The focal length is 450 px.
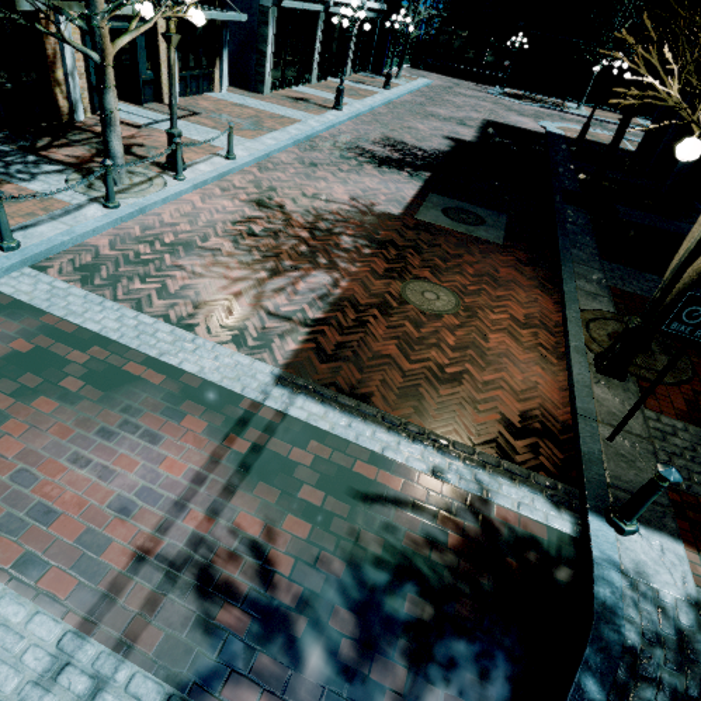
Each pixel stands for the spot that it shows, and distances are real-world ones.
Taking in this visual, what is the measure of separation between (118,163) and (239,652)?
27.6 feet

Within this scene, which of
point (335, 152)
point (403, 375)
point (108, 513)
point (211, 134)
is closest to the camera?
point (108, 513)

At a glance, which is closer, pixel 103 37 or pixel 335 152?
pixel 103 37

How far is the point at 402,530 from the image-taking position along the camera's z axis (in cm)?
429

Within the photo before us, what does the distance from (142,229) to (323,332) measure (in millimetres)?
3974

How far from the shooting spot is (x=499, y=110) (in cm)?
2595

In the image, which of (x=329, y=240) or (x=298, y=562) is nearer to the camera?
(x=298, y=562)

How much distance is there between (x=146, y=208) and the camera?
808 centimetres

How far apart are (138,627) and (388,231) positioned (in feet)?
26.4

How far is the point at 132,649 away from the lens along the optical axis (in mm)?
3171

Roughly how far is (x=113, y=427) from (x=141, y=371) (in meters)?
0.83

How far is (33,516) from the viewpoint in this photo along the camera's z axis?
3.67 meters

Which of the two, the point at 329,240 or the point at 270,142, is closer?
the point at 329,240

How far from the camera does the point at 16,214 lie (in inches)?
274

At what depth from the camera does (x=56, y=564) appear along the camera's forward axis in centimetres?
345

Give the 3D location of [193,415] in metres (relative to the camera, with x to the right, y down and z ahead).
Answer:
(-1.69, 0.68, 4.78)

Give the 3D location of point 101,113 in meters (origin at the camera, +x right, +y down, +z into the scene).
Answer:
(-4.49, -4.29, 7.58)

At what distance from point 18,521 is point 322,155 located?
1190cm

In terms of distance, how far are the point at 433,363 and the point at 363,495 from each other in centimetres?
243

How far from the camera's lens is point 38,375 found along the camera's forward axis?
4746 mm

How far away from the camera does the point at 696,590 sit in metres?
4.31

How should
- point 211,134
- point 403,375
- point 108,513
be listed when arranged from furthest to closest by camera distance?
point 211,134 > point 403,375 > point 108,513

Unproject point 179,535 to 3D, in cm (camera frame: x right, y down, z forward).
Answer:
(-145, 154, 381)
